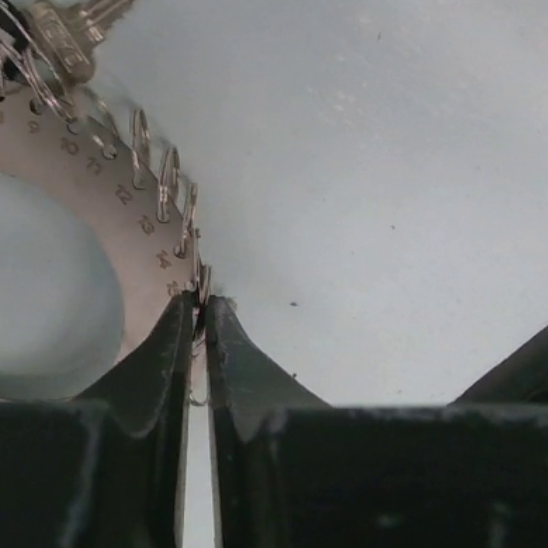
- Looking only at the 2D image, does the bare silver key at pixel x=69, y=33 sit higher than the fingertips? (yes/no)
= yes
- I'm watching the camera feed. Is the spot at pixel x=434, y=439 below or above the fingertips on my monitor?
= below
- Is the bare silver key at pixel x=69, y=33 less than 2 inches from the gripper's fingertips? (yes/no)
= no
